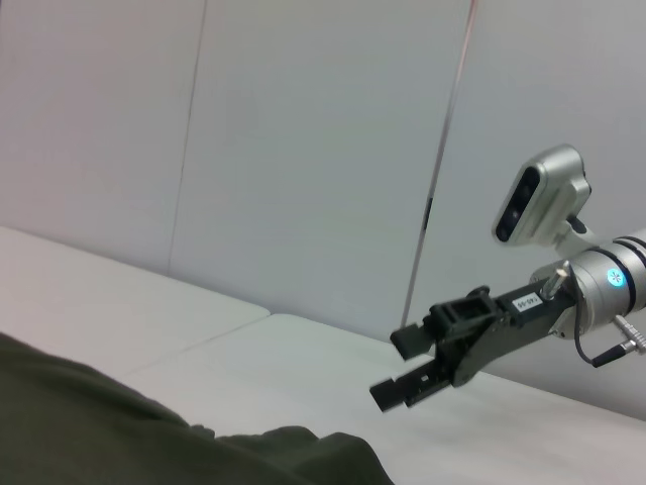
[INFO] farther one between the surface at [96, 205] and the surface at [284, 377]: surface at [96, 205]
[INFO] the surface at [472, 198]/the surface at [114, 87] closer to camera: surface at [472, 198]
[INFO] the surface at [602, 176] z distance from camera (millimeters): 722
